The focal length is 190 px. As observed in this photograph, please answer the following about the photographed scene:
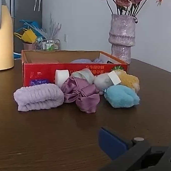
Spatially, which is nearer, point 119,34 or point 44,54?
point 44,54

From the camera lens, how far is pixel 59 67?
20.16 inches

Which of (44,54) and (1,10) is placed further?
(44,54)

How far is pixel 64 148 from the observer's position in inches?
11.12

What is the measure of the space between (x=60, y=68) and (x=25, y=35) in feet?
8.197

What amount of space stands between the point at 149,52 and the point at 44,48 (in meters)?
1.535

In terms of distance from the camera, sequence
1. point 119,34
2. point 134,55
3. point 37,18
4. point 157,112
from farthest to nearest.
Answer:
point 37,18 → point 134,55 → point 119,34 → point 157,112

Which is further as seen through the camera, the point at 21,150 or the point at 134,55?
the point at 134,55

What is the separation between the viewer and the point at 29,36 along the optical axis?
270.1 cm

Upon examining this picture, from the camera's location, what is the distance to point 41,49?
2326 millimetres

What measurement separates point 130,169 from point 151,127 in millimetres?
321

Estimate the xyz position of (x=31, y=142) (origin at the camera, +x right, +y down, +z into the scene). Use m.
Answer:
(-0.084, 0.093, 0.284)

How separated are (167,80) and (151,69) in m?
0.182

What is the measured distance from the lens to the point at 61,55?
2.395 feet

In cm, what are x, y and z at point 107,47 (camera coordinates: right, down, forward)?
(17.7, -29.0, 143.0)

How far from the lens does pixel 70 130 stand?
1.094 ft

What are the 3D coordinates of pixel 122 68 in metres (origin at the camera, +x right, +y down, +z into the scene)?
(0.119, -0.053, 0.585)

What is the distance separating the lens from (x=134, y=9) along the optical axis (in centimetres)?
82.7

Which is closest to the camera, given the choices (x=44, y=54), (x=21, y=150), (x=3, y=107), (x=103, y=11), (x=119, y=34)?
(x=21, y=150)

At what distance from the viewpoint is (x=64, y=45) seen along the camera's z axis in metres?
2.258

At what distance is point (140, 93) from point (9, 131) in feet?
1.285

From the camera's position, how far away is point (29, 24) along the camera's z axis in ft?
8.716

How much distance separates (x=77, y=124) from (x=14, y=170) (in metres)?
0.163
